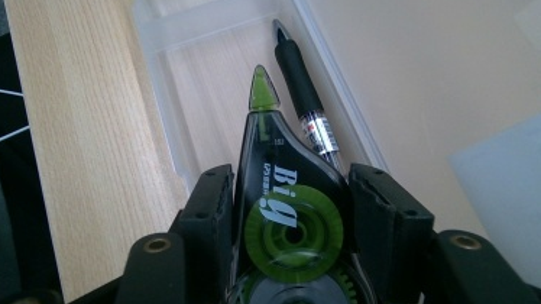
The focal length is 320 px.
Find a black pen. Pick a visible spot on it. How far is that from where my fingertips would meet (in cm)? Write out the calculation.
Where the fingertips would meet: pixel (289, 184), depth ≈ 11.2 cm
Black pen: pixel (304, 96), depth ≈ 13.8 cm
Ahead = object depth - fingertip depth = 13.8 - 11.2 = 2.6 cm
Right of the fingertips ≈ 0.9 cm
Down from the fingertips ≈ -3.7 cm
Total distance = sqrt(ahead^2 + right^2 + down^2) = sqrt(2.6^2 + 0.9^2 + (-3.7)^2) = 4.6 cm
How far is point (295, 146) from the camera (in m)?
0.089
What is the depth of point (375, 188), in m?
0.081
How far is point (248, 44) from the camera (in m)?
0.159
